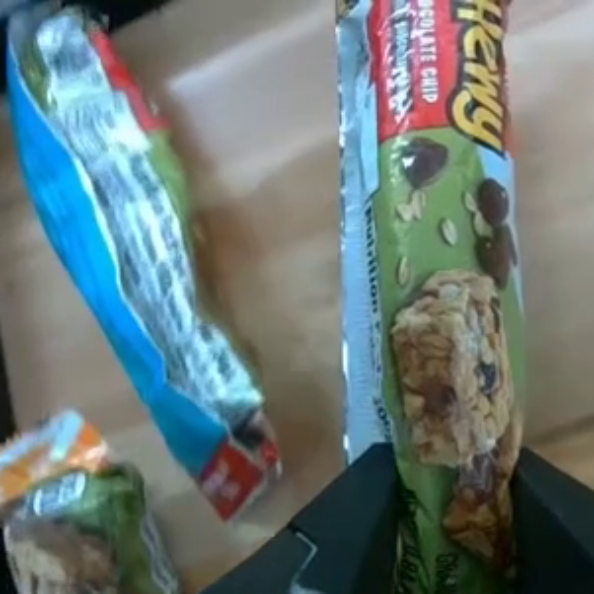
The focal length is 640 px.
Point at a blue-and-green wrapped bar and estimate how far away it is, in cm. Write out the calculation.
Pixel: (131, 237)
Endpoints: (77, 285), (191, 237)
Size in pixels = sqrt((191 - 77)^2 + (285 - 237)^2) = 124 px
True size: about 2.7 cm
Distance from the camera = focal length * true size / size in pixels = 640 * 2.7 / 124 = 13.9 cm
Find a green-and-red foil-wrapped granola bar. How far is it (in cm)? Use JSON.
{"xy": [435, 297], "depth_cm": 9.5}
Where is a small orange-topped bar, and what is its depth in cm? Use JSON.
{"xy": [72, 521], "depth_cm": 12.4}
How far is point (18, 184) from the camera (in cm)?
17.1
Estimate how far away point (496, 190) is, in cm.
10.1
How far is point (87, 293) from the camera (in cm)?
13.2
